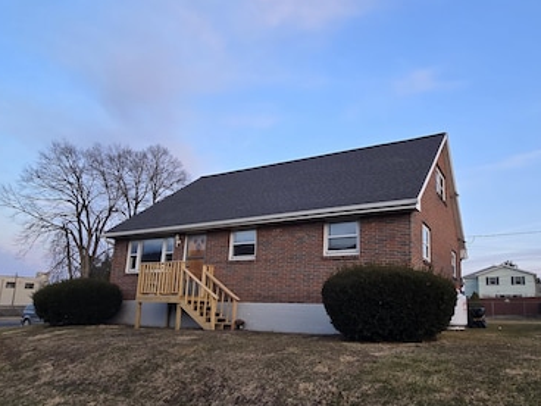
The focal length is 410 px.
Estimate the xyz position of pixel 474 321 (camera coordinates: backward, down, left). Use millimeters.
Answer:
(-18367, 5738, -9871)

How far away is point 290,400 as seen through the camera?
237 inches

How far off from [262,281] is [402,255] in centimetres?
513

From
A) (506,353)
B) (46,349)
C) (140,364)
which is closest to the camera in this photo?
(506,353)

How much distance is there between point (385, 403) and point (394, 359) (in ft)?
6.10

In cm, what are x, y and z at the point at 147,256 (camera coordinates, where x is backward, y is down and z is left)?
(-1885, 244, 516)

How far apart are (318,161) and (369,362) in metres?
12.9

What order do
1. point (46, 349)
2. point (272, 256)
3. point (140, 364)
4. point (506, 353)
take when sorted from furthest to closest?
point (272, 256) → point (46, 349) → point (140, 364) → point (506, 353)

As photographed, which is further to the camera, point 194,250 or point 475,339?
point 194,250

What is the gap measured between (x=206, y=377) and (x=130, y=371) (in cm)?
199

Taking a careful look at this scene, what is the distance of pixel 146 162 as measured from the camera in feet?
144

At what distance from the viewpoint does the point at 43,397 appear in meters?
8.26

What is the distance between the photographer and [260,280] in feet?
47.8

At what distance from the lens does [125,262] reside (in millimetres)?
19620

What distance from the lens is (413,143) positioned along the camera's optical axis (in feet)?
55.5

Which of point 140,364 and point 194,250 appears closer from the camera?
point 140,364

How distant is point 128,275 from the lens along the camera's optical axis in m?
19.2

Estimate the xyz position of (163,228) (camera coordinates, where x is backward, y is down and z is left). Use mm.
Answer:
(-17748, 1151, 4195)

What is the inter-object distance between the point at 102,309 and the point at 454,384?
1561cm

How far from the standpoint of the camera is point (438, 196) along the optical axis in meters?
16.1

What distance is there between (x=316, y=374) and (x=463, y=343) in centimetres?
428

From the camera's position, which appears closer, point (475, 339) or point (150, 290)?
point (475, 339)

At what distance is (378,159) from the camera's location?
16440 millimetres
